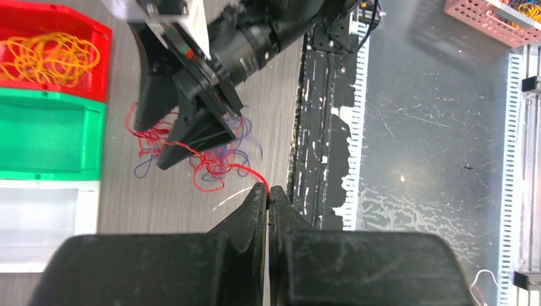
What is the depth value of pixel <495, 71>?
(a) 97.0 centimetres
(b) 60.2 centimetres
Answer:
(b) 60.2 centimetres
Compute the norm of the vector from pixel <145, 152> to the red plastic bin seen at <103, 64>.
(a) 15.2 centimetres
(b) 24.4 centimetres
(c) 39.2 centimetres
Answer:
(a) 15.2 centimetres
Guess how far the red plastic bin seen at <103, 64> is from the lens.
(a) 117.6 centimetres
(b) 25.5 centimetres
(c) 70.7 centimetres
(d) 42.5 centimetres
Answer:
(d) 42.5 centimetres
